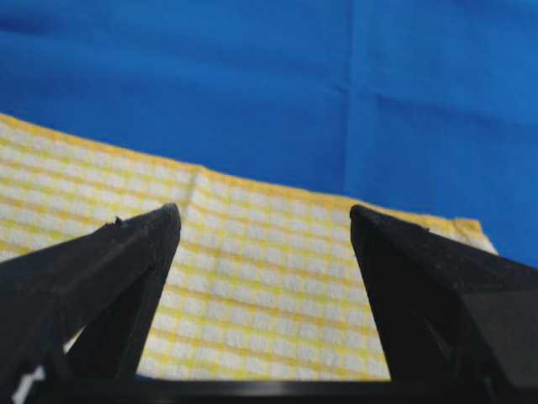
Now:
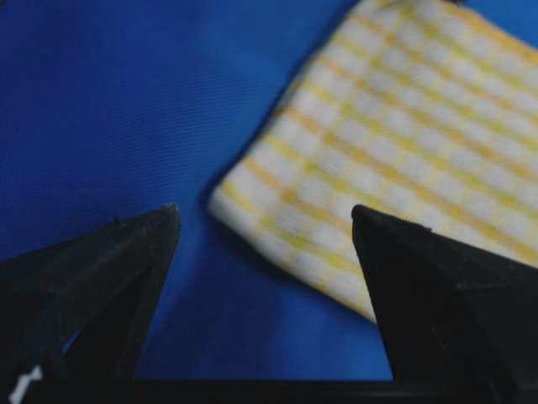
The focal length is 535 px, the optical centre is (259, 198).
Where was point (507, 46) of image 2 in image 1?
[40, 131]
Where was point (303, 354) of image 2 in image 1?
out of view
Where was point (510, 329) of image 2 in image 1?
on the gripper
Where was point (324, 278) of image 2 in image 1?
out of view
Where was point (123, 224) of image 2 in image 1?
on the gripper
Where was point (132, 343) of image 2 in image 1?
on the gripper
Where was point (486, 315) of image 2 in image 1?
on the gripper
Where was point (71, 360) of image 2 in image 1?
on the gripper
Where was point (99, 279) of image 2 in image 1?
on the gripper
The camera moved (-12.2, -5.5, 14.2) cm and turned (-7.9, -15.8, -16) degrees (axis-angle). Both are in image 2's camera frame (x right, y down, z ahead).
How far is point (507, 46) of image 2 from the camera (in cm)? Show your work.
Match in image 1: (40, 131)
Lens distortion: small
With the camera's turn undone = (40, 131) rotated by (7.9, 15.8, 16) degrees = (228, 25)
Shift in x = 228 - 507 = -279 px
Pixels from centre = 228 - 259 = -31 px
Depth = (focal length * move right - pixels from centre * move ahead) / shift = (535 * (-12.2) - (-31) * 14.2) / (-279) = (-6527 - (-440.2)) / (-279) = -6086.8 / (-279) = 21.8 cm
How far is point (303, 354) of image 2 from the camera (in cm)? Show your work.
Match in image 1: out of view, so can't triangulate
Estimated depth ≈ 17.8 cm
